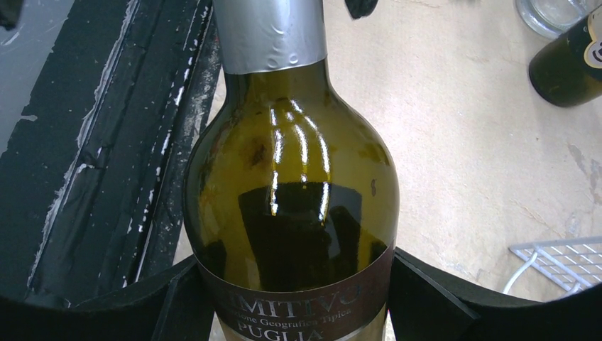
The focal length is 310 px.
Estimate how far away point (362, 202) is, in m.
0.086
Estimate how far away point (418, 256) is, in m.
0.264
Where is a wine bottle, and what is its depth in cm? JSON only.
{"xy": [291, 190], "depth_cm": 7.9}
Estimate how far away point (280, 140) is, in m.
0.080
